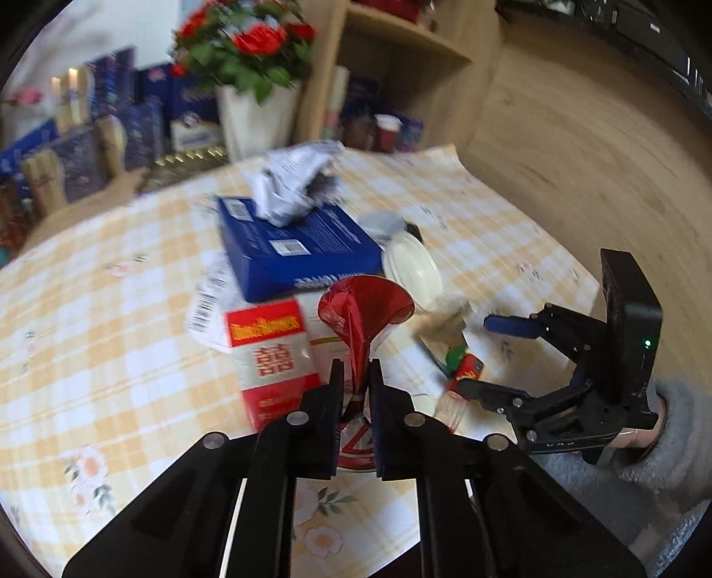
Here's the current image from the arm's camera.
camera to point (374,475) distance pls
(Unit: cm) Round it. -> Approximately 17 cm.
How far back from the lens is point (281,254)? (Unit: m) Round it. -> Roughly 0.21 m from the viewpoint.
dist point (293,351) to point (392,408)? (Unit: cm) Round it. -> Straight line: 10 cm.
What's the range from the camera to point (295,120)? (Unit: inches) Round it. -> 20 in.
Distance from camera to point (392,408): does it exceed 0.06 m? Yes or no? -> Yes
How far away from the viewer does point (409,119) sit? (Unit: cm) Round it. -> Close to 68 cm.
